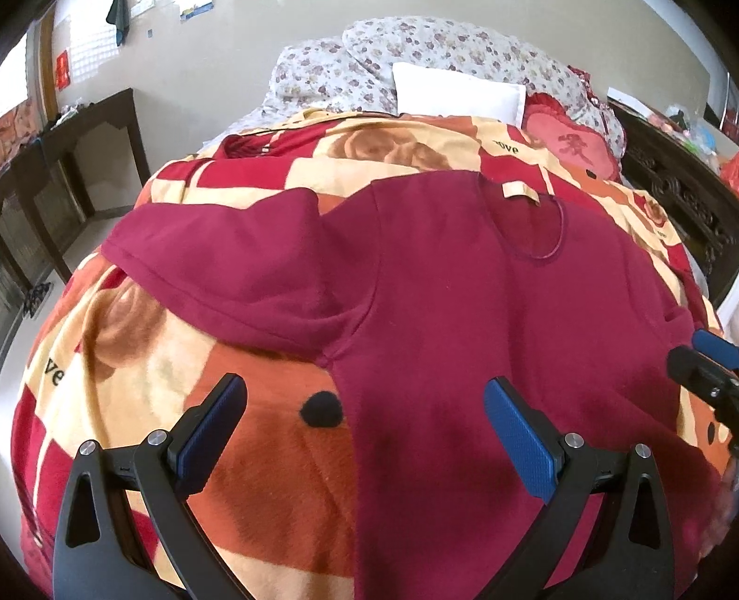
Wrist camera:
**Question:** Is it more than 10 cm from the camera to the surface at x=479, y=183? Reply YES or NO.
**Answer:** YES

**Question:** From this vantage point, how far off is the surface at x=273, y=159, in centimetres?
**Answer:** 28.4 cm

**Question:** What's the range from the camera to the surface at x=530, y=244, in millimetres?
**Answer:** 244 mm

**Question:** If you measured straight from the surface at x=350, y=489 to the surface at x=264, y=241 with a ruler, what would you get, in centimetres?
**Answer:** 18.2 cm

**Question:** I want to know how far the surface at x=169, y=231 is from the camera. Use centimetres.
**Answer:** 23.9 cm

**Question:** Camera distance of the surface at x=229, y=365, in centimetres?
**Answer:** 17.8 cm

